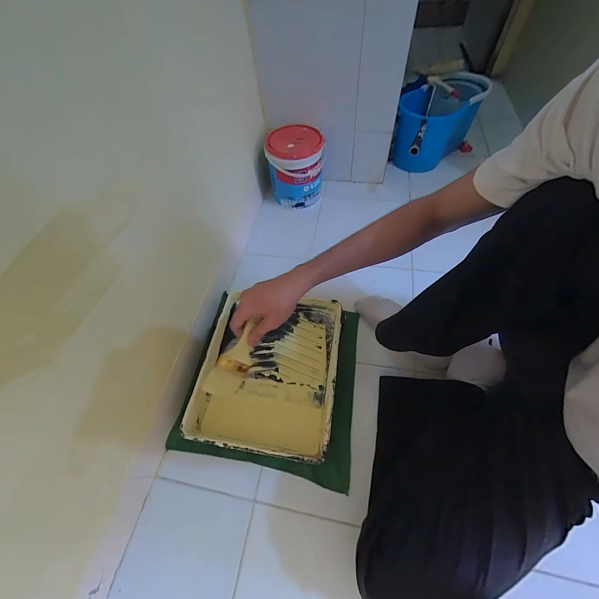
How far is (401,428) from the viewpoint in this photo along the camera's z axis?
1.688ft

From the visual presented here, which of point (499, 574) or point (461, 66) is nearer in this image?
point (499, 574)

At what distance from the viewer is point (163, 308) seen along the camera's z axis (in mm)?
611

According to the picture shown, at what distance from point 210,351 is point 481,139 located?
50.91 inches

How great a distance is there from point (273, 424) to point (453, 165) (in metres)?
1.18

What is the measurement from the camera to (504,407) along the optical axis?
1.550 feet

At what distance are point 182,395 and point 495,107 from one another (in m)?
1.49

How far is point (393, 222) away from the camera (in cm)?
41.7

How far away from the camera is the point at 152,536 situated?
0.50 metres

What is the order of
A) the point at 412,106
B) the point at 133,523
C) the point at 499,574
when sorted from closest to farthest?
the point at 499,574
the point at 133,523
the point at 412,106

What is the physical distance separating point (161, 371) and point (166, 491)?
236 mm

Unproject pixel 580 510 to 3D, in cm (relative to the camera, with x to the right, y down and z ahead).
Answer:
(43.0, 32.4, 41.9)

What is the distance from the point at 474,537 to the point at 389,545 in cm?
11.4

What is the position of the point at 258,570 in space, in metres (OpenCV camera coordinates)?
(-0.072, 0.469, 0.473)

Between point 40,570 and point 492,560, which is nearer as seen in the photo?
point 492,560

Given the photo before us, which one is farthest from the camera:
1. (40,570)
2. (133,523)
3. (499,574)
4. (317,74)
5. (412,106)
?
(412,106)

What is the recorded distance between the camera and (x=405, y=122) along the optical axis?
867mm

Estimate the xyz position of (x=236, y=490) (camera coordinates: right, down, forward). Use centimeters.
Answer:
(-11.9, 36.4, 52.0)

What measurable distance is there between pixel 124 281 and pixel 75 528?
427 millimetres

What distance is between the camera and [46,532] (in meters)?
0.43

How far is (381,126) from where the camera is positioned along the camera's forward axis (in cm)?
110.1

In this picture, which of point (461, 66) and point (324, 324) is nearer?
point (324, 324)

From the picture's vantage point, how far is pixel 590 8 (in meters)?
1.04
